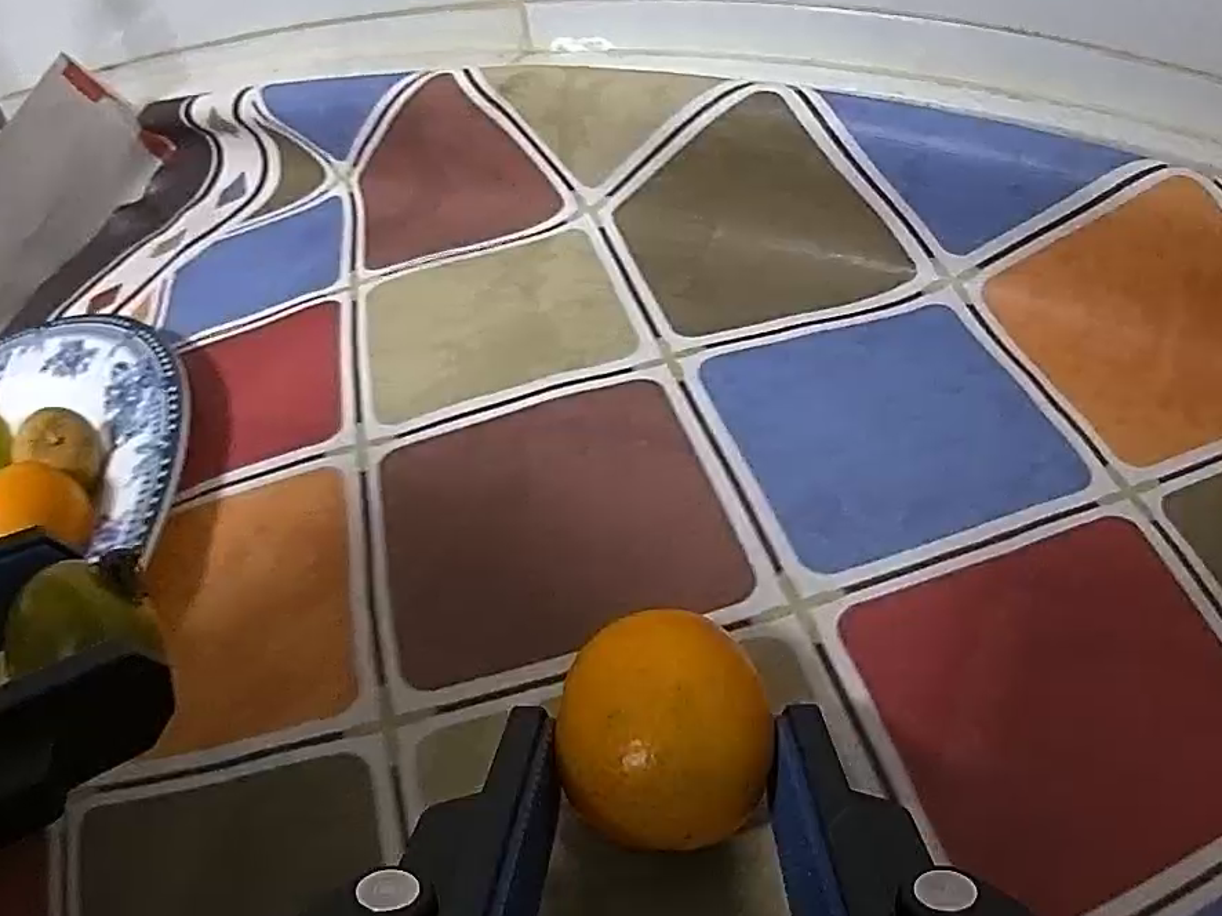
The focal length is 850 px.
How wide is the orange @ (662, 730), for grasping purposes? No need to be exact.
Roughly 3 centimeters
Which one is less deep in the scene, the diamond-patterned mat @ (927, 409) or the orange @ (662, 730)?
The orange
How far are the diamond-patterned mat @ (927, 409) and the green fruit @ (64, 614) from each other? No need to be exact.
Roughly 17 centimeters
